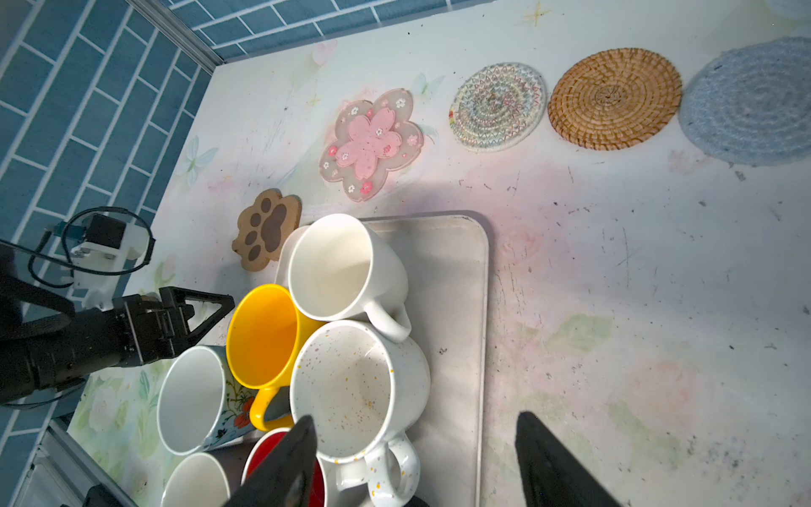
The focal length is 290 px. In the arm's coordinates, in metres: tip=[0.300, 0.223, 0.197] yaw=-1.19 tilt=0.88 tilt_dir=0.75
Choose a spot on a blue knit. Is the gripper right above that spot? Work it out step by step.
Blue knit: pixel (746, 100)
Where the gripper would land: (491, 391)
Gap right in the picture ≈ 0.227 m
Gap up in the picture ≈ 0.214 m
Picture right, in the arm's axes = (cos(yaw), sin(yaw)) = (cos(-1.19), sin(-1.19)) = (0.372, -0.928)
Picture up, in the arm's axes = (-sin(yaw), cos(yaw)) = (0.928, 0.372)
Move = gap right × picture right + gap up × picture up = 0.227 × (0.372, -0.928) + 0.214 × (0.928, 0.372) = (0.283, -0.131) m
New position = tip + move = (0.300, 0.223) + (0.283, -0.131) = (0.583, 0.092) m
Length of the move = √(0.283² + (-0.131)²) = 0.312 m
Lined up (within 0.02 m)? 0.312 ≥ 0.02, so no
